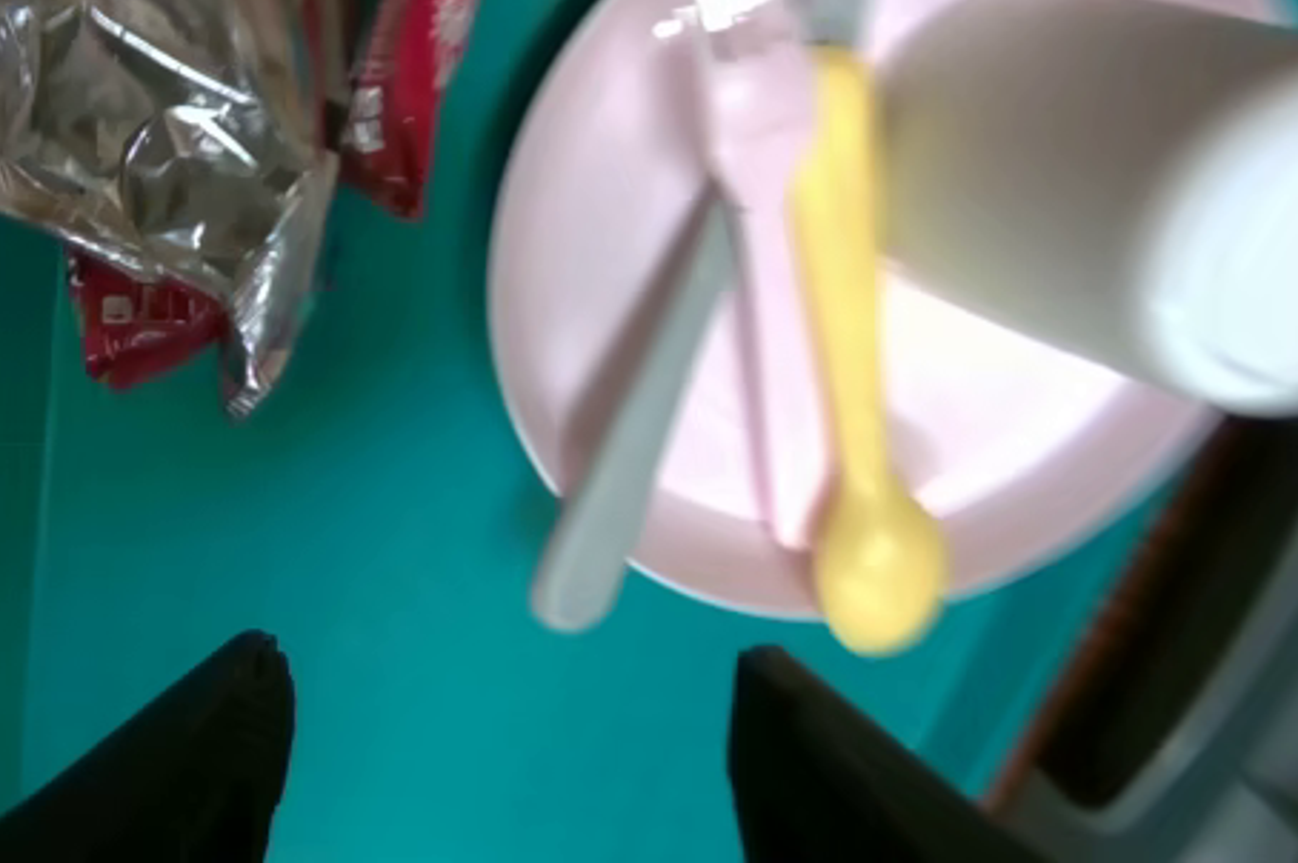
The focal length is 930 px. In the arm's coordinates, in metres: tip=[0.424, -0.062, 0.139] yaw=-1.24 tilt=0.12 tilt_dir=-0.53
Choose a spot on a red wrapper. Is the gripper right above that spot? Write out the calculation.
Red wrapper: pixel (150, 324)
Going straight down, the gripper lands at: (459, 277)
Offset right in the picture ~ -0.061 m
Offset up in the picture ~ 0.004 m
Picture right, in the arm's axes = (cos(yaw), sin(yaw)) = (cos(-1.24), sin(-1.24)) = (0.325, -0.946)
Picture up, in the arm's axes = (-sin(yaw), cos(yaw)) = (0.946, 0.325)
Move = offset right * picture right + offset up * picture up = -0.061 * (0.325, -0.946) + 0.004 * (0.946, 0.325) = (-0.016, 0.059) m
Target = tip + move = (0.424, -0.062) + (-0.016, 0.059) = (0.408, -0.003) m
Length of the move = sqrt((-0.016)**2 + 0.059**2) = 0.061 m
Lined up (within 0.02 m)? 0.061 >= 0.02, so no
